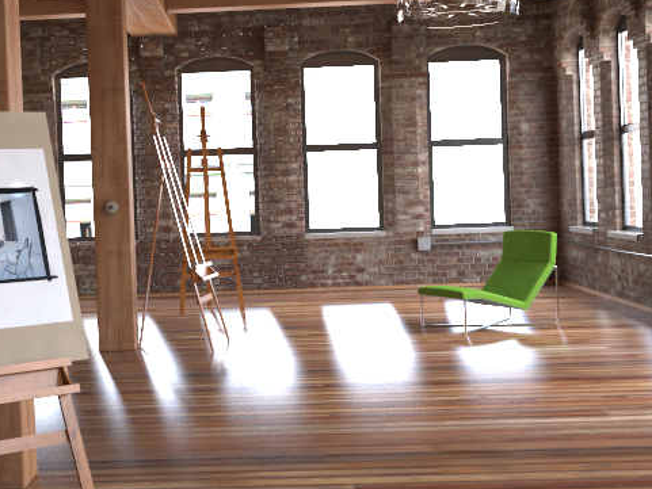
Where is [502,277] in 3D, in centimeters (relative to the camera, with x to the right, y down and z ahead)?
(152, 28, 1066)

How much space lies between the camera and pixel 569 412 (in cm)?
654

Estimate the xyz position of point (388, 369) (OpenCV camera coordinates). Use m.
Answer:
(0.41, 0.83, 8.17)

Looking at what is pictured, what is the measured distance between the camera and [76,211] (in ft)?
46.9

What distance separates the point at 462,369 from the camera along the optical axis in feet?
26.6

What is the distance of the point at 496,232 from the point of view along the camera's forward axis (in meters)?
14.4

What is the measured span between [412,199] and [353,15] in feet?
7.48

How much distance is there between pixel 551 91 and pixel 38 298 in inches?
430

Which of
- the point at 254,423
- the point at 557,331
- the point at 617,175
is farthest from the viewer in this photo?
the point at 617,175

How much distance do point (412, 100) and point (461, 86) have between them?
25.6 inches

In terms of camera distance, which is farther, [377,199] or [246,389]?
[377,199]

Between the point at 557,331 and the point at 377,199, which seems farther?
the point at 377,199

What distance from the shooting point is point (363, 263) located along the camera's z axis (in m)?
14.3

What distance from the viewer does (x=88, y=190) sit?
14.3m

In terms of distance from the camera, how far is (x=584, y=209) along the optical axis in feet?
45.5

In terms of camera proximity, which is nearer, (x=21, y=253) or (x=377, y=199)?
(x=21, y=253)

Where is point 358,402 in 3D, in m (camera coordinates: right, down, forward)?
(0.18, 0.90, 6.93)

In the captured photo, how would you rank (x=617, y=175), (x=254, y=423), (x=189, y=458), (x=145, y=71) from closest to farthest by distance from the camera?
1. (x=189, y=458)
2. (x=254, y=423)
3. (x=617, y=175)
4. (x=145, y=71)

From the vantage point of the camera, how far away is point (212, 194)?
14.4 metres

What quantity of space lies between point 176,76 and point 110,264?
535 cm

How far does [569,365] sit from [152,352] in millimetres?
3135

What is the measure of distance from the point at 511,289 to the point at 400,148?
421cm

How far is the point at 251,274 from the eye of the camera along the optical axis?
46.8ft
